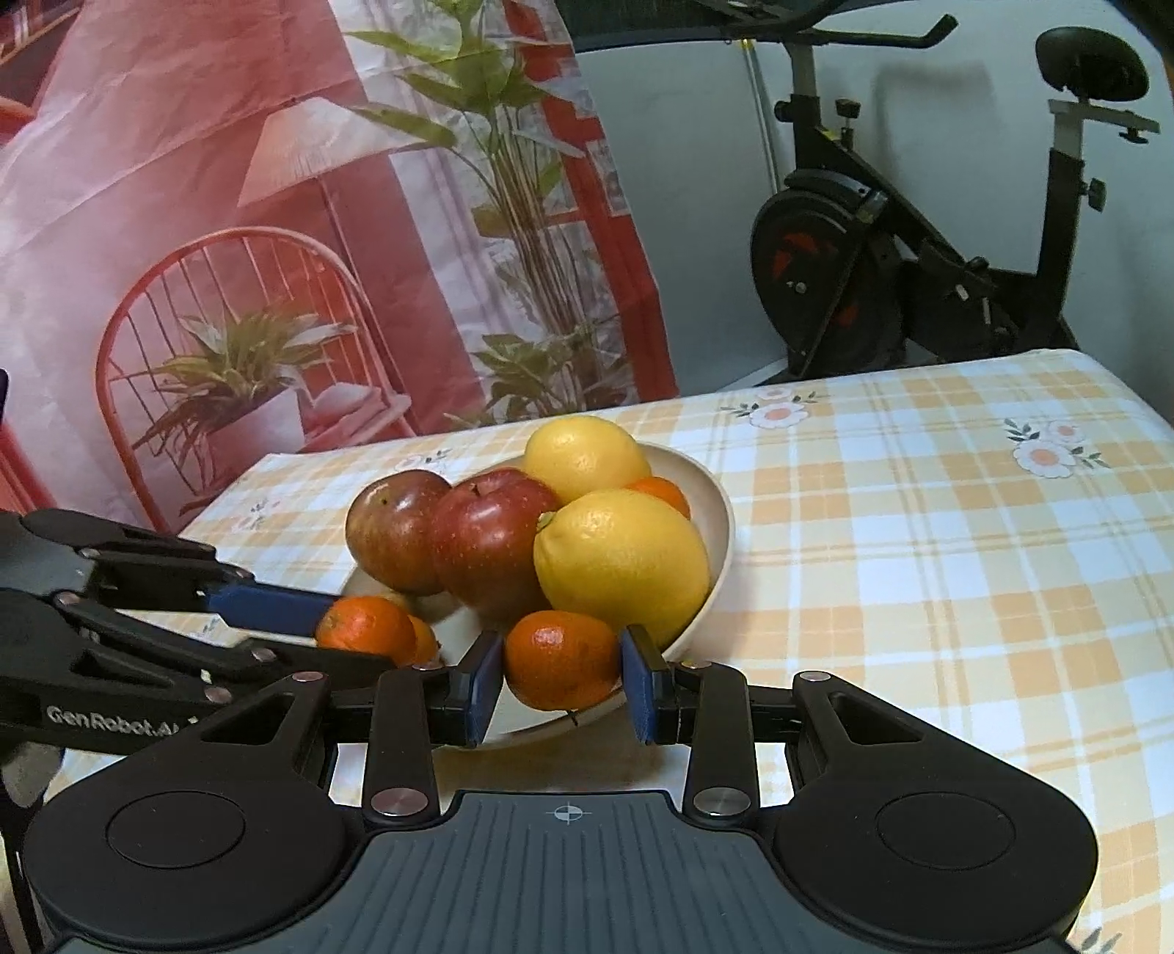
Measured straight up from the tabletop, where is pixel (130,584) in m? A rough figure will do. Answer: 0.11
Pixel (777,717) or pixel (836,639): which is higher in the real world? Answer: pixel (777,717)
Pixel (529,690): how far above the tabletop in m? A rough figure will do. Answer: 0.06
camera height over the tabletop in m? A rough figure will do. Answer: 0.16
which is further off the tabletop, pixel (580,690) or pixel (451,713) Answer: pixel (451,713)
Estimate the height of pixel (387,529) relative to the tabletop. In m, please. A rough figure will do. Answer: 0.05
